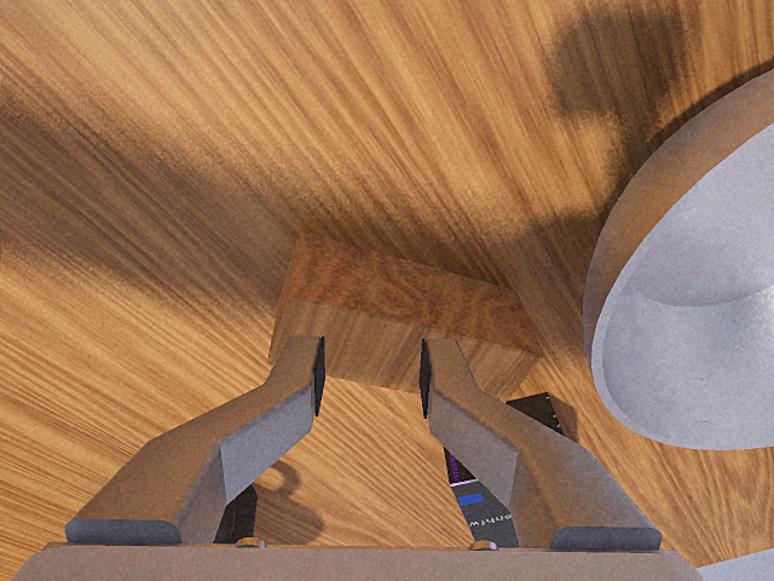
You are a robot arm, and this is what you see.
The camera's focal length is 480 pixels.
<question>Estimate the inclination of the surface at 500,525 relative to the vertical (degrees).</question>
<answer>90°</answer>
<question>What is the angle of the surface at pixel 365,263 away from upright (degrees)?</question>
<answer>0°</answer>
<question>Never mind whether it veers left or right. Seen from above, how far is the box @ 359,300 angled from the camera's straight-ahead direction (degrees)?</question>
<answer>66°</answer>
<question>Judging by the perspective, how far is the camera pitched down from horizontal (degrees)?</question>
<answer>51°</answer>
